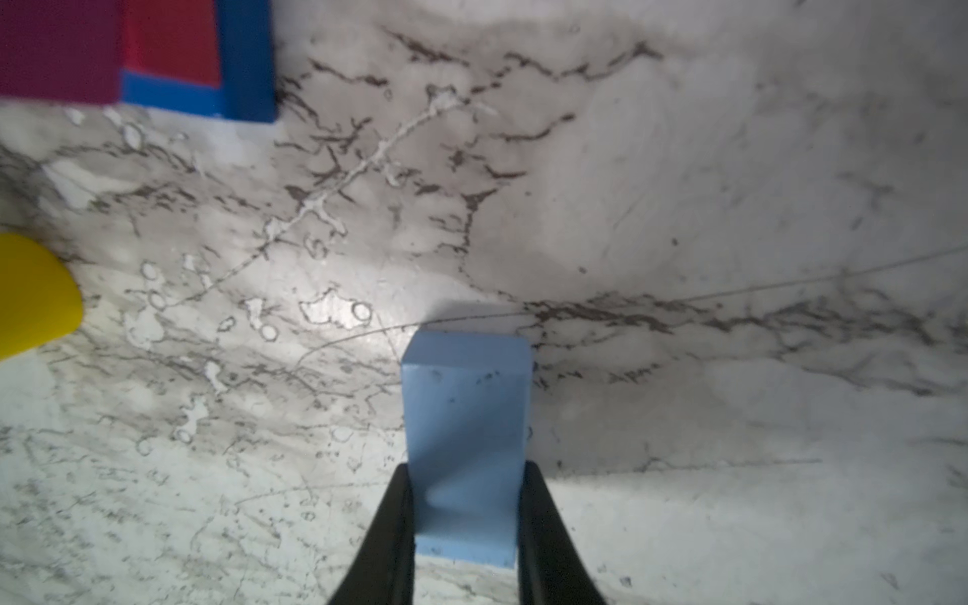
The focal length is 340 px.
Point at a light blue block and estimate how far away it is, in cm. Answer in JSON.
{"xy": [465, 372], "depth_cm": 7.3}
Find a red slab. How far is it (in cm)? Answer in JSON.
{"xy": [169, 28], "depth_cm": 4.8}
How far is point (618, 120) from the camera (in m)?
0.07
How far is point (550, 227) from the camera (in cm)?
7.4
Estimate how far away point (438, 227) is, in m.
0.08
